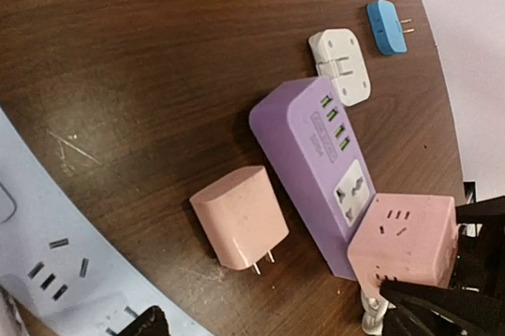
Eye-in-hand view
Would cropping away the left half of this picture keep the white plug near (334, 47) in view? yes
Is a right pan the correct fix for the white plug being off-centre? yes
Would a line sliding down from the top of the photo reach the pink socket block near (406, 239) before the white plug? no
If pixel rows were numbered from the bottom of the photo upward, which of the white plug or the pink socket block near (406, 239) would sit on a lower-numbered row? the pink socket block
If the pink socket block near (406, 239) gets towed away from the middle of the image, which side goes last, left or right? left
